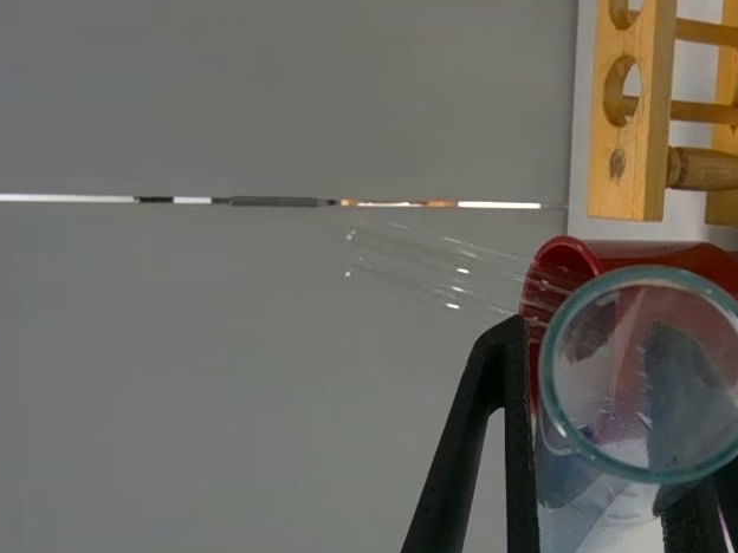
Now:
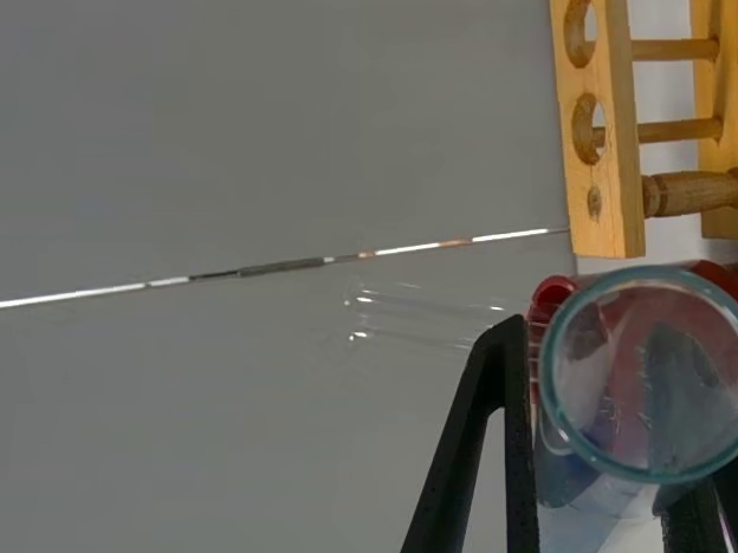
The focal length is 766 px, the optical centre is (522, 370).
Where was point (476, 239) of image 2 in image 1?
[462, 203]
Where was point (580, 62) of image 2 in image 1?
[621, 24]
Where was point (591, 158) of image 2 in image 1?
[620, 121]
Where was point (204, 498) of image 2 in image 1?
[167, 425]
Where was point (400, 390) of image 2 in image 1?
[379, 343]
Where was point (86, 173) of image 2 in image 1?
[90, 74]
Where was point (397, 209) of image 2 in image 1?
[400, 161]
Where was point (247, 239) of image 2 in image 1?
[246, 168]
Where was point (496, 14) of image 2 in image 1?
out of view
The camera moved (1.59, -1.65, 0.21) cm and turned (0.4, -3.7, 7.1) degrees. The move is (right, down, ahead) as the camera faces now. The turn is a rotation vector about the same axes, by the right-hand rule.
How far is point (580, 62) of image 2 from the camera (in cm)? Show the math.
Match in image 1: (621, 24)
Lens distortion: small
Corrected for the turn = (621, 24) rotated by (-0.4, 3.7, -7.1) degrees = (628, 15)
Parallax in x = 628 - 580 = 48 px
Pixels from centre = 628 - 522 = 106 px
Depth = (focal length × move right - pixels from centre × move ahead) / parallax = (766 × 1.59 - 106 × 0.21) / 48 = (1217.94 - 22.26) / 48 = 1195.68 / 48 = 24.9 cm
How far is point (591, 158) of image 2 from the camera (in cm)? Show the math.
Match in image 1: (620, 121)
Lens distortion: small
Corrected for the turn = (620, 121) rotated by (-0.4, 3.7, -7.1) degrees = (639, 111)
Parallax in x = 639 - 591 = 48 px
Pixels from centre = 639 - 522 = 117 px
Depth = (focal length × move right - pixels from centre × move ahead) / parallax = (766 × 1.59 - 117 × 0.21) / 48 = (1217.94 - 24.57) / 48 = 1193.37 / 48 = 24.9 cm
